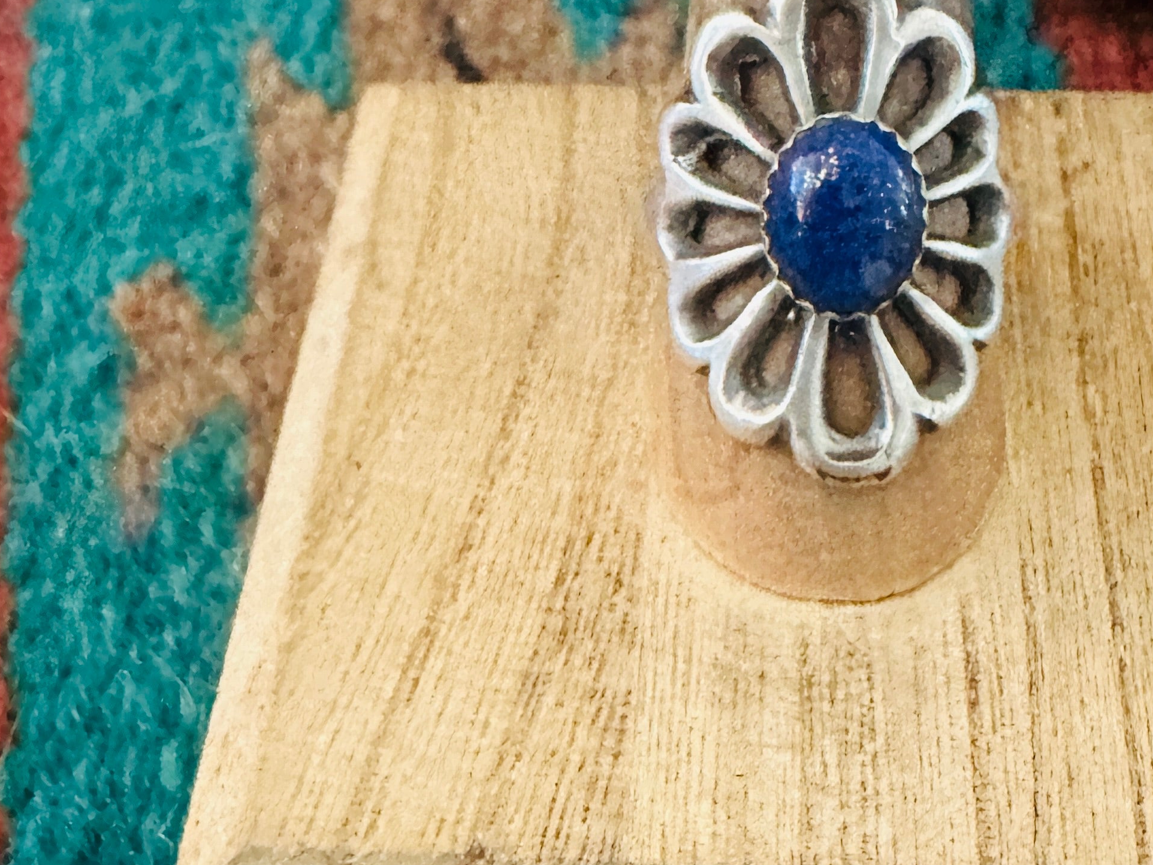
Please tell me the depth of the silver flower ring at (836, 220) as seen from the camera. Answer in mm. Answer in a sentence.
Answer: The silver flower ring at (836, 220) appears at a camera distance of 154 millimetres.
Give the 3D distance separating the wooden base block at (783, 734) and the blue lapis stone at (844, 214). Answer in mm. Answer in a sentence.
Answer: The Euclidean distance from the wooden base block at (783, 734) to the blue lapis stone at (844, 214) measures 31 millimetres.
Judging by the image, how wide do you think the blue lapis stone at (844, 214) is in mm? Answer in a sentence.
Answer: Width-wise, the blue lapis stone at (844, 214) comes in at 9 millimetres.
